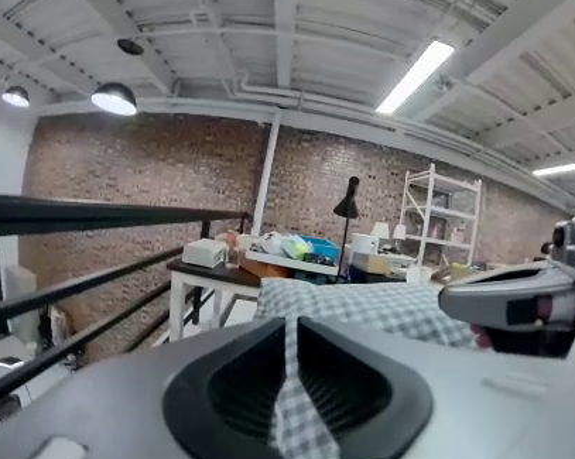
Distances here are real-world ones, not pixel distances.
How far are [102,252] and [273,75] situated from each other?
4035mm

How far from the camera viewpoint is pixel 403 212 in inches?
117.71

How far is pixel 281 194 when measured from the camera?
3050mm

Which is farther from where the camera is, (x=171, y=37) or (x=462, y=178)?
(x=462, y=178)

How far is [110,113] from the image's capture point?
9.678ft

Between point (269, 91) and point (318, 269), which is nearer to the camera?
point (318, 269)

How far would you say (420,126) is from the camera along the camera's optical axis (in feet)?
8.271

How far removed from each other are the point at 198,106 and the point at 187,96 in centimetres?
38.6

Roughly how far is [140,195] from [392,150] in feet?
13.418

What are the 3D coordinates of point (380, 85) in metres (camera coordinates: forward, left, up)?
(2.367, -1.256, 1.911)

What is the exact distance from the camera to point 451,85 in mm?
1440

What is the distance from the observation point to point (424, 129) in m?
2.616

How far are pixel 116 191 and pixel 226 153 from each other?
2057 mm

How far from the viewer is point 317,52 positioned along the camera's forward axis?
202.1 centimetres

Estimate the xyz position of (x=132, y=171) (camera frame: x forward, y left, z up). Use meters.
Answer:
(3.007, 2.583, 0.929)

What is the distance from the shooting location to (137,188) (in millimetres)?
3021

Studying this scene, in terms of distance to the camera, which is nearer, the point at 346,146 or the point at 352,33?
the point at 352,33

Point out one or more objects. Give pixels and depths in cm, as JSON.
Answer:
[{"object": "white shelf", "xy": [444, 223], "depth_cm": 310.3}, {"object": "brick wall", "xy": [139, 175], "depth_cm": 301.2}]
